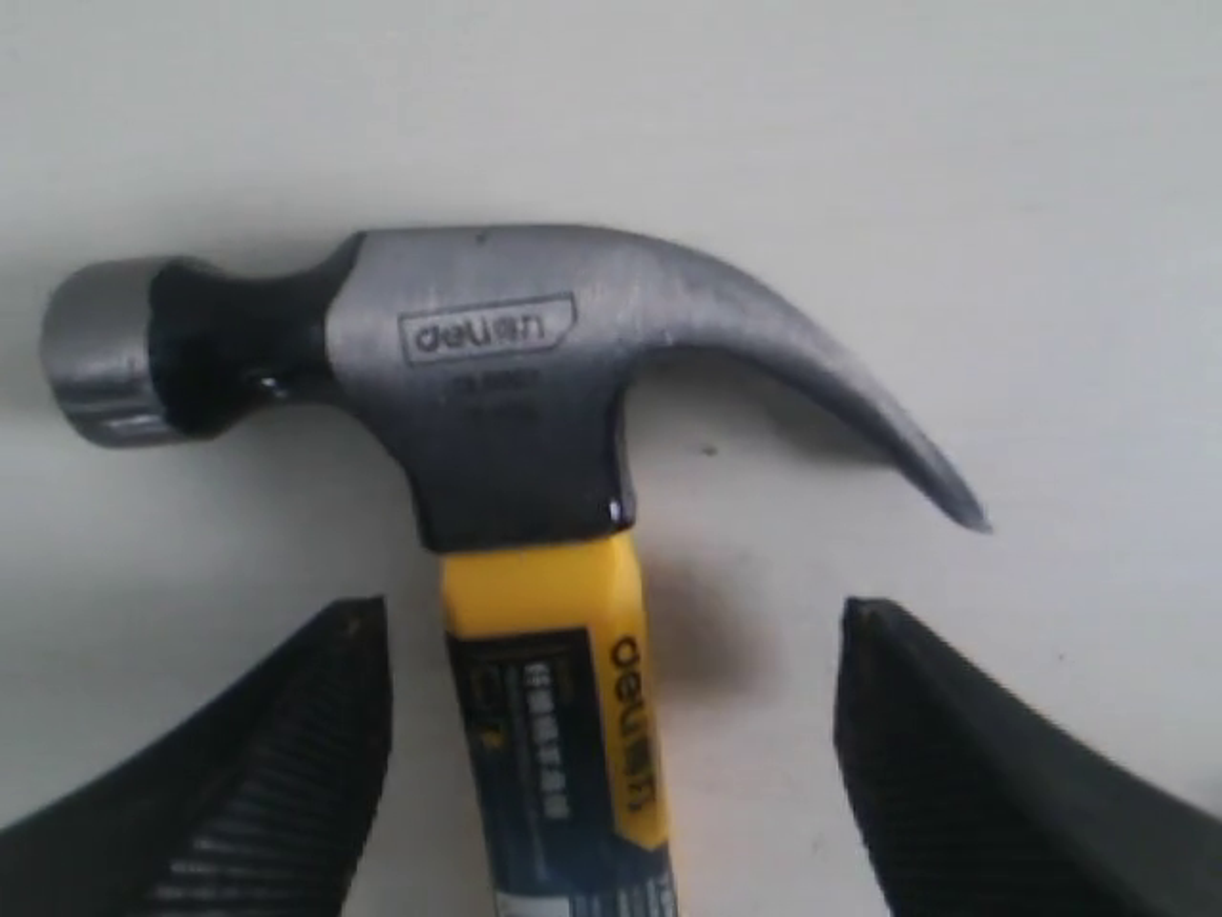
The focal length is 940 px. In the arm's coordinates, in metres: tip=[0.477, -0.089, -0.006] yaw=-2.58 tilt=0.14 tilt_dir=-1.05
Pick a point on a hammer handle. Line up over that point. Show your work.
Hammer handle: at (545, 621)
Going straight down, the gripper lands at: (620, 667)
Error right in the image ≈ -0.009 m
Error up in the image ≈ 0.013 m
Image right, in the arm's axes = (cos(yaw), sin(yaw)) = (cos(-2.58), sin(-2.58)) = (-0.846, -0.533)
Image up, in the arm's axes = (-sin(yaw), cos(yaw)) = (0.533, -0.846)
Move = error right × image right + error up × image up = -0.009 × (-0.846, -0.533) + 0.013 × (0.533, -0.846) = (0.015, -0.006) m
Target = tip + move = (0.477, -0.089) + (0.015, -0.006) = (0.492, -0.095) m
Length of the move = √(0.015² + (-0.006)²) = 0.016 m
Lined up before moving (within 0.02 m)? 0.016 < 0.02, so yes
